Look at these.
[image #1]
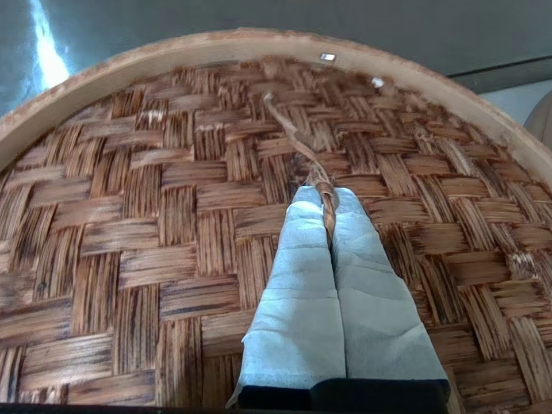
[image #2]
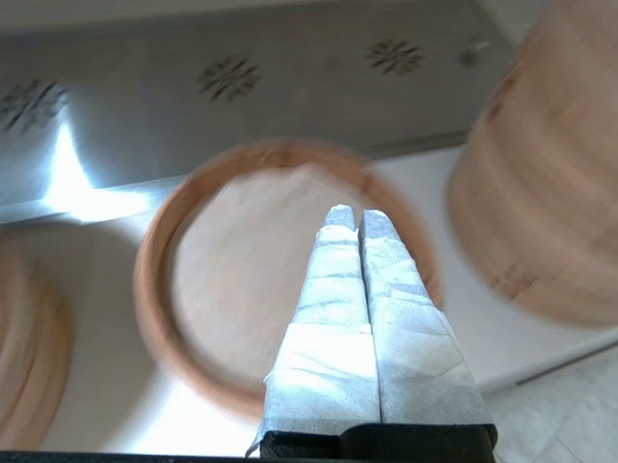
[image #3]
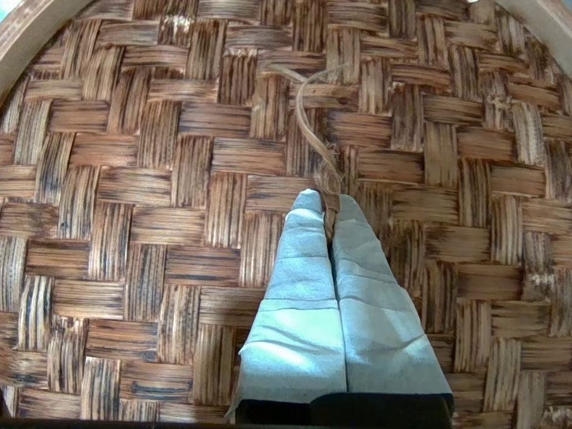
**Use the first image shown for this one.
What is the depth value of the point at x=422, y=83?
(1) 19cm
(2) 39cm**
(1) 19cm

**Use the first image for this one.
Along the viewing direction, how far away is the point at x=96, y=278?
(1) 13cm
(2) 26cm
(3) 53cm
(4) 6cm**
(1) 13cm

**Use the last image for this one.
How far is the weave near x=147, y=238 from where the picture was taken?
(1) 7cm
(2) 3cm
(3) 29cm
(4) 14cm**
(4) 14cm

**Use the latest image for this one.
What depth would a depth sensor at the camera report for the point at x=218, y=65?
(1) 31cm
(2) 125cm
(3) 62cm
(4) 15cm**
(4) 15cm

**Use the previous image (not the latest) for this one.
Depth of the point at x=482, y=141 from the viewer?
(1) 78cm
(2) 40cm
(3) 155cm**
(2) 40cm

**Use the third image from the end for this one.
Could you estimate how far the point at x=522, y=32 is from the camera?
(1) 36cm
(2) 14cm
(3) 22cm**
(1) 36cm

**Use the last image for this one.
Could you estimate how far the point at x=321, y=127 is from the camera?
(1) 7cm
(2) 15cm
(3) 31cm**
(2) 15cm

